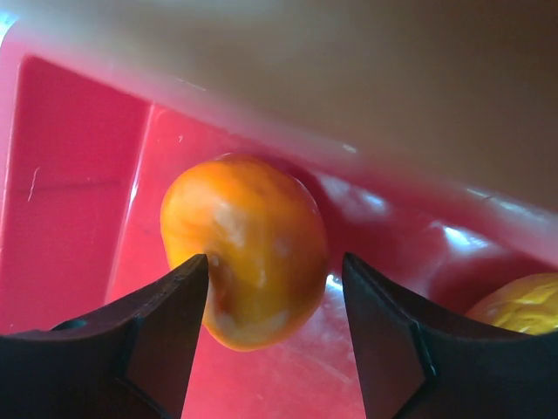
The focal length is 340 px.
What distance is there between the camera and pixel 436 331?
63mm

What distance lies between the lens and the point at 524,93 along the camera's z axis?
0.140m

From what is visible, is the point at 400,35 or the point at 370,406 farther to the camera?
the point at 400,35

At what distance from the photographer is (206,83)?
0.133 m

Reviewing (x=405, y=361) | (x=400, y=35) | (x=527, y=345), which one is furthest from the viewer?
(x=400, y=35)

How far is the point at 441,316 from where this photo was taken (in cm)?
7.8

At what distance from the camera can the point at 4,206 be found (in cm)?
15.8

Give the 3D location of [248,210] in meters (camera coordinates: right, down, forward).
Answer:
(-0.011, -0.001, 0.122)

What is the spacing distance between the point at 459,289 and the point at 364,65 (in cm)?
11.5

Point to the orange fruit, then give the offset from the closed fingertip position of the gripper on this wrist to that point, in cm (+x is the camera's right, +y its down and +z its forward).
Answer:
(248, 244), offset (-0.9, -0.8, -2.8)

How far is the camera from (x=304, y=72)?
16.3 centimetres

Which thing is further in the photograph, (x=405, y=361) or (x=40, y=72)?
(x=40, y=72)

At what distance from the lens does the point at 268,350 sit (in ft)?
0.683

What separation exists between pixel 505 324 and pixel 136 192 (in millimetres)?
205

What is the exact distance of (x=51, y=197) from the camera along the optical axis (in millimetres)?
177

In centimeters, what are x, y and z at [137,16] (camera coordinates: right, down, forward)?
(-6.0, -8.3, 14.3)

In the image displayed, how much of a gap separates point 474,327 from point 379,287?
1.31 inches
